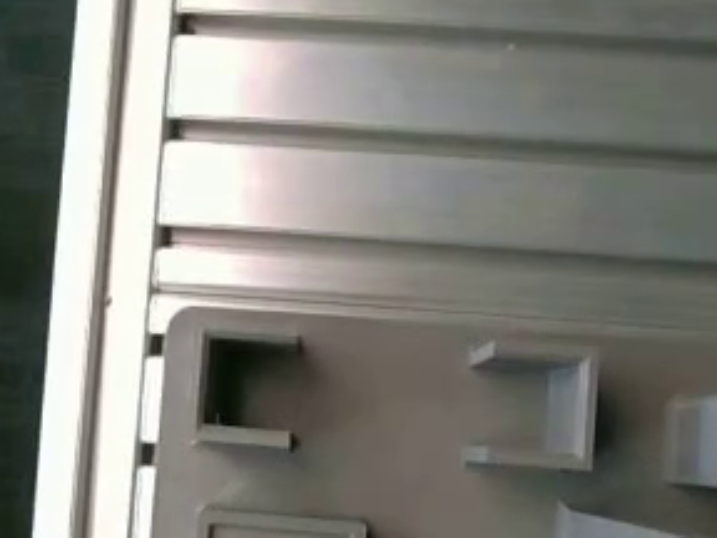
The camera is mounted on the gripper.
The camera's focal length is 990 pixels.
farther of the spot at pixel (299,315) and the spot at pixel (36,163) - The spot at pixel (36,163).
viewer distance to the ribbed aluminium table at pixel (546,95) - 37.8 cm.
the spot at pixel (543,56) depth from viewpoint - 38.0 cm.
the spot at pixel (516,442) camera distance - 34.9 cm.
the spot at pixel (441,402) depth from viewpoint - 35.0 cm.
estimated 3D distance, the ribbed aluminium table at pixel (546,95) to the spot at pixel (441,402) - 11.7 cm.
